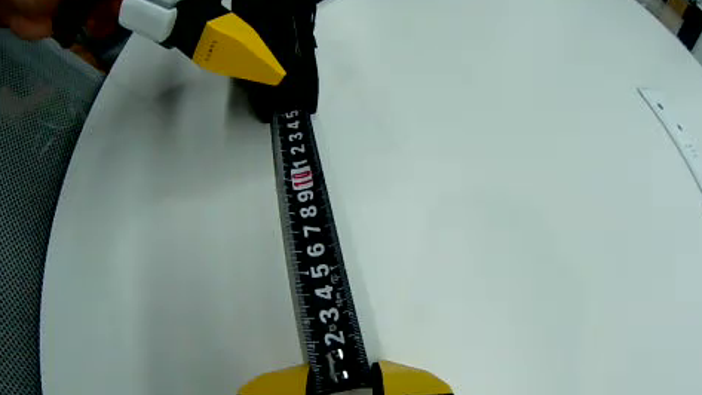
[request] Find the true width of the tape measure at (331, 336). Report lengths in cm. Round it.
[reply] Approximately 2 cm.
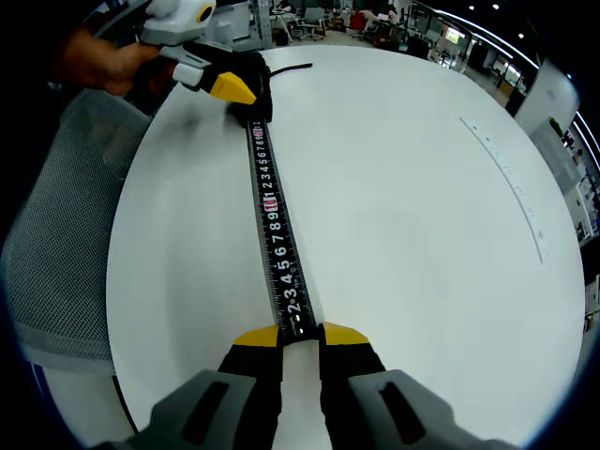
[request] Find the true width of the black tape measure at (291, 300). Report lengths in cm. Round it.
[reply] Approximately 2 cm.
